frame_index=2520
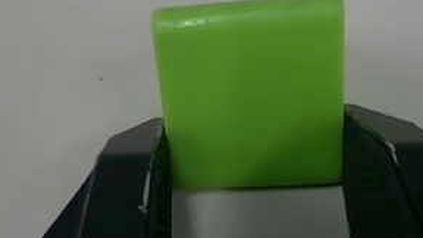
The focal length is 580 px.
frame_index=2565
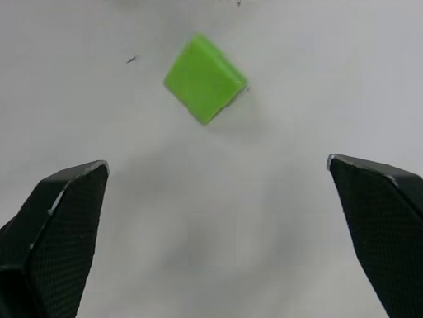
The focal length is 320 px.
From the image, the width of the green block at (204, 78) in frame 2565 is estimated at 3.2cm.
